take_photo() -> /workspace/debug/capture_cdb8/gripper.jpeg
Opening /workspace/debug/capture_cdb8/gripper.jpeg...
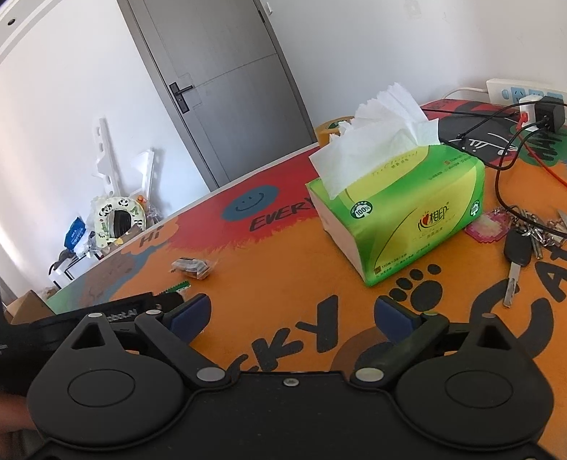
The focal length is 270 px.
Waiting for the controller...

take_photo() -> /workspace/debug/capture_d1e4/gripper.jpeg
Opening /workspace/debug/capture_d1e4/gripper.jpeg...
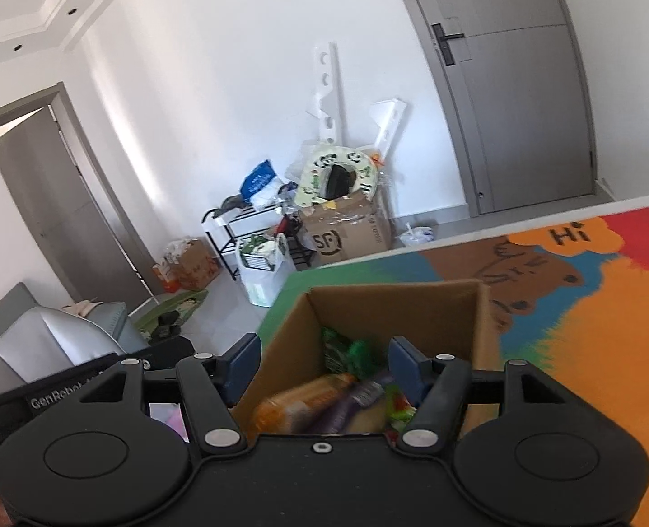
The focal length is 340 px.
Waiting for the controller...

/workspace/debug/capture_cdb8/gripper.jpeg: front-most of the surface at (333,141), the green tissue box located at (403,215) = The green tissue box located at (403,215).
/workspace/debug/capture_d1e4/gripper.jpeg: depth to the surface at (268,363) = 24.1 cm.
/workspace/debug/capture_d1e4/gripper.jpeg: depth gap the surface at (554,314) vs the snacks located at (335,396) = 3.9 cm.
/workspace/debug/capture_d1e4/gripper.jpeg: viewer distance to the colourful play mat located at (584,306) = 26.8 cm.
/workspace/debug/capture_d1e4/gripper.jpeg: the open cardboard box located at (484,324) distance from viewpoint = 19.0 cm.
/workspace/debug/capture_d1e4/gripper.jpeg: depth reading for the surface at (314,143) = 158.2 cm.
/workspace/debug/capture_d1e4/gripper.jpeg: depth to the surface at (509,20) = 115.0 cm.
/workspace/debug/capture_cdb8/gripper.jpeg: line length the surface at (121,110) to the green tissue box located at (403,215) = 190.3 cm.
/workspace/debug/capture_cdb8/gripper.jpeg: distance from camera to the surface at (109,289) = 37.1 cm.
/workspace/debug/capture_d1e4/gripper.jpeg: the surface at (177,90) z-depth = 178.3 cm.
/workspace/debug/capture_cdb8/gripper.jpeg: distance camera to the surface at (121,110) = 144.4 cm.
